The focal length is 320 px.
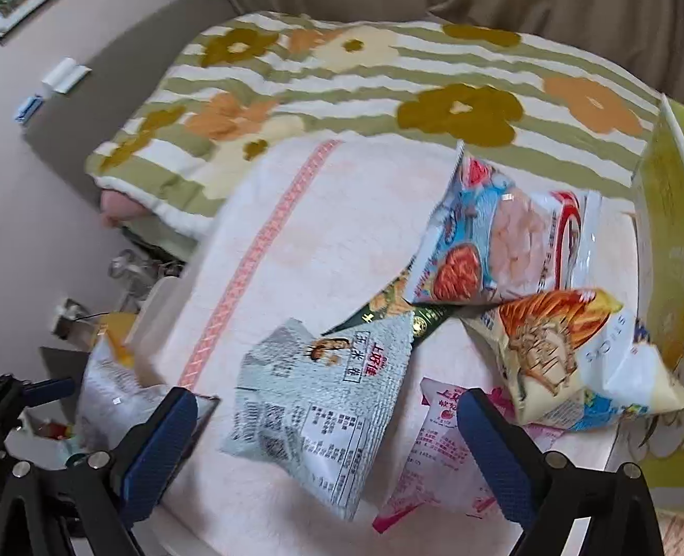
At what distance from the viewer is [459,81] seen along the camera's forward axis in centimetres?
65.2

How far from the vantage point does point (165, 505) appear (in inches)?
7.59

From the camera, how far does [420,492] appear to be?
127 mm

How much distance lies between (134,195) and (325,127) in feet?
1.595

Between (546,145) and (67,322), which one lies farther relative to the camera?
(67,322)

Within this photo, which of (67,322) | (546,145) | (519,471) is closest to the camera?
(519,471)

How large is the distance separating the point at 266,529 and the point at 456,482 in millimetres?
148

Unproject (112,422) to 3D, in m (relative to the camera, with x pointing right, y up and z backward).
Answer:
(-0.167, -0.102, -0.168)

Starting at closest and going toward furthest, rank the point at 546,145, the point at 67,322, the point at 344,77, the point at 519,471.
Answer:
the point at 519,471
the point at 546,145
the point at 344,77
the point at 67,322

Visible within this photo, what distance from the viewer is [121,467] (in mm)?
55

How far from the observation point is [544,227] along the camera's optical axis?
155 mm

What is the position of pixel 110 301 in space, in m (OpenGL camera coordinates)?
(-1.030, -0.084, -1.141)

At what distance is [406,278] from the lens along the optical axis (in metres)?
0.233

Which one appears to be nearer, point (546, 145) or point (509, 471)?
point (509, 471)

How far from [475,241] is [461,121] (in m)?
0.528

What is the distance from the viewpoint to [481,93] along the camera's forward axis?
23.84 inches

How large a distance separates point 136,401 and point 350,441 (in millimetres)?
162

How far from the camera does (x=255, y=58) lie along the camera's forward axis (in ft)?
2.874

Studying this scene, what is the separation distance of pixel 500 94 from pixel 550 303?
2.321 ft

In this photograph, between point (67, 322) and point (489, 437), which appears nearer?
point (489, 437)

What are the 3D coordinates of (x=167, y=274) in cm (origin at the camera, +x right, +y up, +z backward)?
(-66.0, 2.4, -107.7)

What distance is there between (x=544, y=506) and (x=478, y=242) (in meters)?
0.155

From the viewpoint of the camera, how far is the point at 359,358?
0.167m
